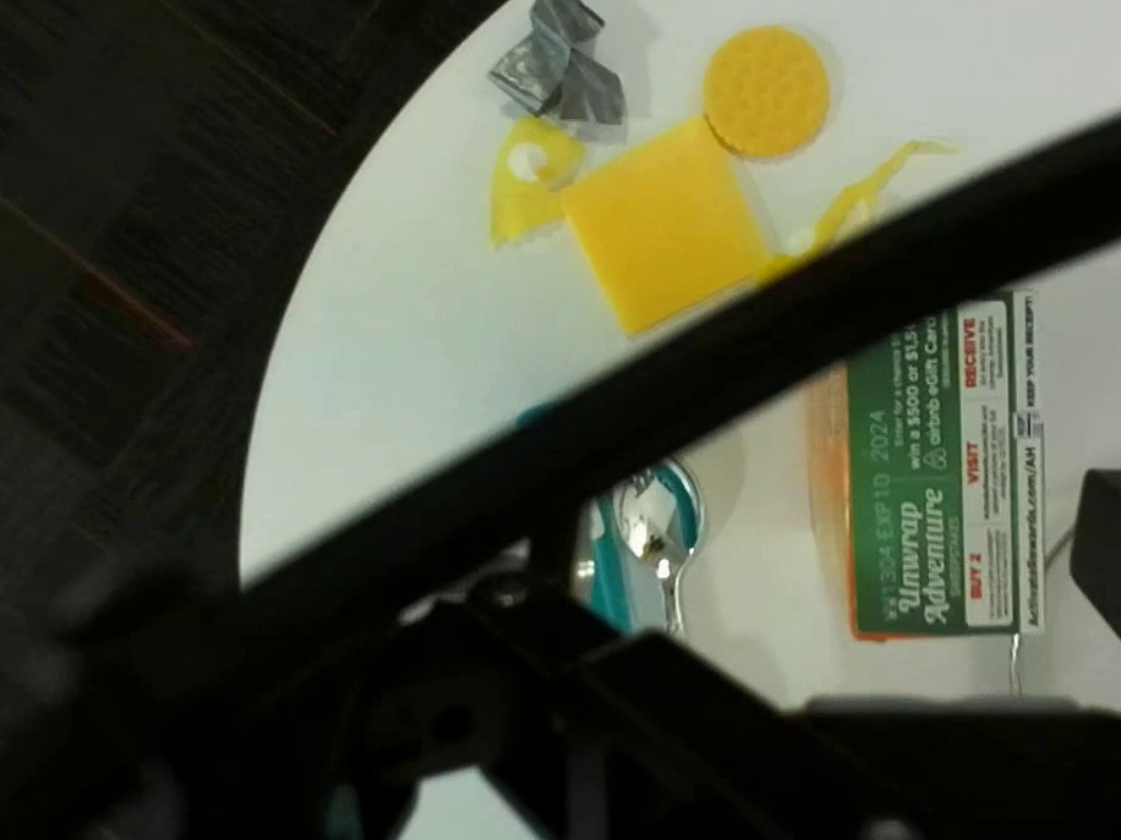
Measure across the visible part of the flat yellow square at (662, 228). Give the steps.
Real span ≈ 6.5 cm
Edges: (590, 265), (741, 189)
Span in pixels = √((741 - 590)² + (265 - 189)²) = 169 px
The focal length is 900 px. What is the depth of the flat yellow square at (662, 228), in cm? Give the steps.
Depth = focal length · real span / span in pixels = 900 · 6.5 / 169 = 34.6 cm
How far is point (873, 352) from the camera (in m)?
0.231
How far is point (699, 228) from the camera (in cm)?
34.7
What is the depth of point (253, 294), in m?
1.112
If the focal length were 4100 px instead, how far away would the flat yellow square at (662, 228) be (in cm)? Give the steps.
Depth = focal length · real span / span in pixels = 4100 · 6.5 / 169 = 157.7 cm
